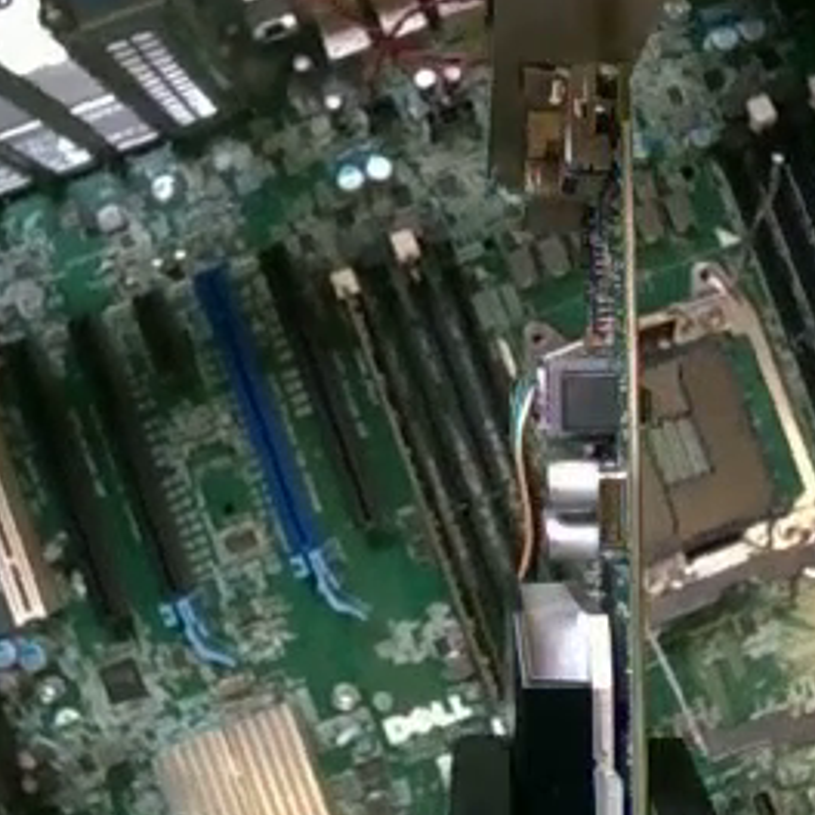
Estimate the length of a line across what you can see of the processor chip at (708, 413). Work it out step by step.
Physical size: about 6.3 cm
Edges: (708, 341), (708, 547)
Apparent size = 547 - 341 = 206 px
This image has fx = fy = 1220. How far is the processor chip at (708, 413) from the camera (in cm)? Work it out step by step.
Distance from the camera = focal length * physical size / apparent size = 1220 * 6.3 / 206 = 37.3 cm
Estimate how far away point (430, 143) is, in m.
0.380
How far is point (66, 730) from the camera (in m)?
0.365
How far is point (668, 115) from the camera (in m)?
0.382
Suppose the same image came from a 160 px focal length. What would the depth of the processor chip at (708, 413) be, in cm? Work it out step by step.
Distance from the camera = focal length * physical size / apparent size = 160 * 6.3 / 206 = 4.9 cm
